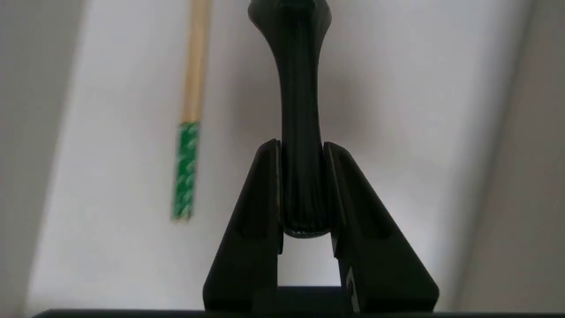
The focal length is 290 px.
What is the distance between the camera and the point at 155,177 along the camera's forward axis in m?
0.24

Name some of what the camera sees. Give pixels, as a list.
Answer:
- black utensil [298, 106]

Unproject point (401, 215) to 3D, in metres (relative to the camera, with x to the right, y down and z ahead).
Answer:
(0.098, 0.046, 0.233)

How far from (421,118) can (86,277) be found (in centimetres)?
30.5

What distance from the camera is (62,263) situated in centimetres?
23.5

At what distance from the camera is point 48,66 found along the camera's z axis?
20.3cm

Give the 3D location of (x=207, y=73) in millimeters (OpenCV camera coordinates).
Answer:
(-60, -69, 233)

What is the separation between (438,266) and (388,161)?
90 millimetres

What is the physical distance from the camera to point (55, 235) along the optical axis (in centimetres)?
23.2

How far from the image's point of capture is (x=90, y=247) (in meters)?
0.24

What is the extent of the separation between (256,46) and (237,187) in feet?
0.38

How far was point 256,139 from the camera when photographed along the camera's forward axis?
0.24 meters

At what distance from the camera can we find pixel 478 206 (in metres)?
0.21

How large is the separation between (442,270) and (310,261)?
0.10 metres

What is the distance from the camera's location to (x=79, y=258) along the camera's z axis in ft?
0.77
